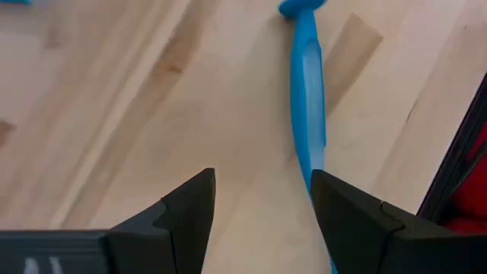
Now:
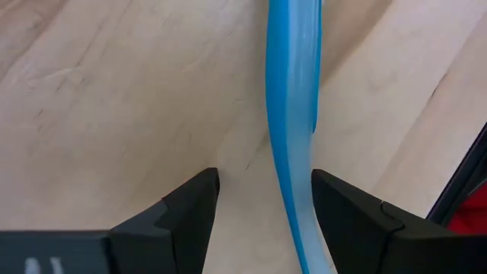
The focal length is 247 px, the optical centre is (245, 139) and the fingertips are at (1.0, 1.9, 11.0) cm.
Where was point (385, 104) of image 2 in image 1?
[371, 127]
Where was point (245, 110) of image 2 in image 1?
[275, 137]
